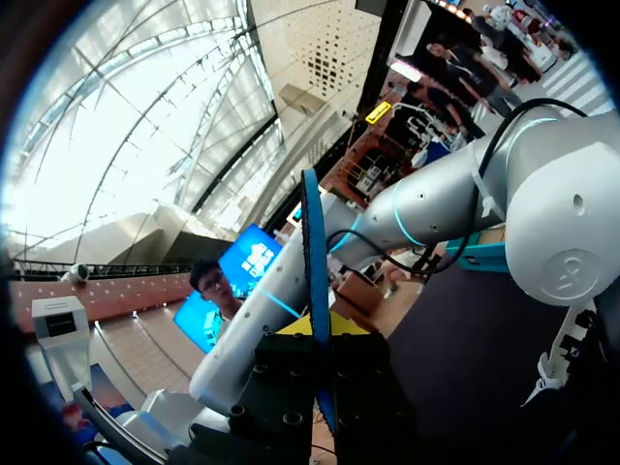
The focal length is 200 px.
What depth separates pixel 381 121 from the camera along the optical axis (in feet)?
18.245

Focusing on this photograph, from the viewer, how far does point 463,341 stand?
1.466 feet

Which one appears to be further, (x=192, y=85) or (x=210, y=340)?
(x=192, y=85)

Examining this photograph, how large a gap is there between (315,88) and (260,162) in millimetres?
2986

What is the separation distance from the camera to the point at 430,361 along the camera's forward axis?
51.1 cm

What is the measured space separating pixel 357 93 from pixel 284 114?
250.8 cm

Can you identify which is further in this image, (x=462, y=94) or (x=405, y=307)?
(x=462, y=94)

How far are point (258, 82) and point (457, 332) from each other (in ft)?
20.857

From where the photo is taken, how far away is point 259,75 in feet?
13.303

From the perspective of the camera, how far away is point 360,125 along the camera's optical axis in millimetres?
6388

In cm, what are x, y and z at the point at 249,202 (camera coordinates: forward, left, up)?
(624.8, 239.3, 114.6)

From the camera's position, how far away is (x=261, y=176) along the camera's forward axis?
246.94 inches

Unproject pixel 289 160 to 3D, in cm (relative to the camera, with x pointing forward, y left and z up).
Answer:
(620.6, 110.6, 252.1)

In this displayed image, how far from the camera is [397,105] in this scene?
4.362 meters

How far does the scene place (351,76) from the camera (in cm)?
466.7

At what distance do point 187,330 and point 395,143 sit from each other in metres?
6.820

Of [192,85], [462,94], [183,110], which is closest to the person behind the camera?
[192,85]

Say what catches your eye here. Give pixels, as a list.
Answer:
- insole (315,243)
